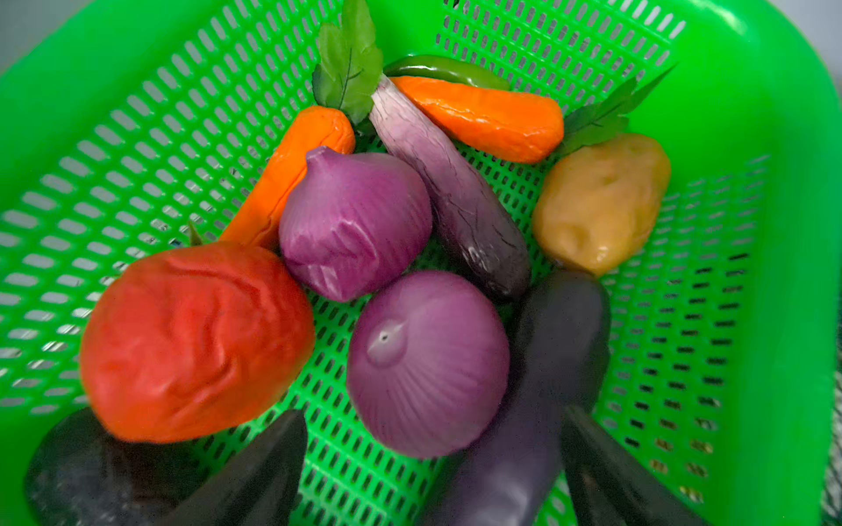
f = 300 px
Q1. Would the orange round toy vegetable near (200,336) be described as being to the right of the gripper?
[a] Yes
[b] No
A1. b

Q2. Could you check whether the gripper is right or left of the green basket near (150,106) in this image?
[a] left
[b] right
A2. b

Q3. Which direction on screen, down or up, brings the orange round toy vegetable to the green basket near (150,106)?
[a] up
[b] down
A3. a

